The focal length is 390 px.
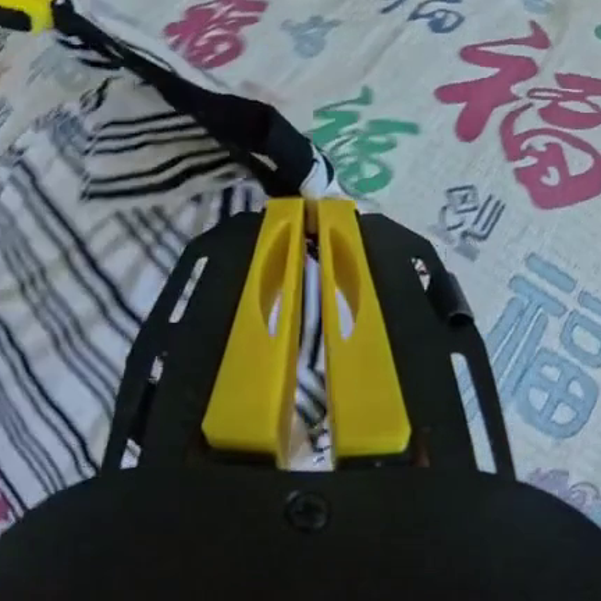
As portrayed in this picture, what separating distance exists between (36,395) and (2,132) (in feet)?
0.92

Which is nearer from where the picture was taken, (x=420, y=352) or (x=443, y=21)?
(x=420, y=352)

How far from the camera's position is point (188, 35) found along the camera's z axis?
0.31 meters

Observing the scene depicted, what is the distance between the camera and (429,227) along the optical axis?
262 millimetres

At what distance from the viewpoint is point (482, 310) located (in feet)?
0.83

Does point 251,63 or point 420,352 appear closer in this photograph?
point 420,352

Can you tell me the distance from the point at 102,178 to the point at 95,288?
96 mm

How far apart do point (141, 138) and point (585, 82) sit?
15.68 inches

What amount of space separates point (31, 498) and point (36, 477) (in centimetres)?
2.4

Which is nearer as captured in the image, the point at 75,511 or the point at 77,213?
the point at 75,511

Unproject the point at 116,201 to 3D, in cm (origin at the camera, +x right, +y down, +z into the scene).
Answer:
(-15.7, -7.7, 30.2)

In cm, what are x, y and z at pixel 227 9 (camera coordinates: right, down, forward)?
(-7.6, -27.8, 30.6)

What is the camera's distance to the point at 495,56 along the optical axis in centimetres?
26.1

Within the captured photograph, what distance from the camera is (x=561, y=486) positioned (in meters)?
0.24

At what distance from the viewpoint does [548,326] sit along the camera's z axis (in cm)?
24.6

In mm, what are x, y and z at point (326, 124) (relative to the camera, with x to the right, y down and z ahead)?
(19, -134, 279)

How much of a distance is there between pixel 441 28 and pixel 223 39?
0.20 m

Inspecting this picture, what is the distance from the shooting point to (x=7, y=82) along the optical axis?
0.34m

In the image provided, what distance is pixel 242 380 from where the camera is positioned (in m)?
0.07

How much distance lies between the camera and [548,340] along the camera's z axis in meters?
0.24

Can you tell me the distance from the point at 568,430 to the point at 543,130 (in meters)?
0.23

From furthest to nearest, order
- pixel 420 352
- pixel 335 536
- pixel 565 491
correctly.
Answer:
pixel 565 491, pixel 420 352, pixel 335 536

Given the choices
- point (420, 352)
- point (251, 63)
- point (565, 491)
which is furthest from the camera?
point (251, 63)
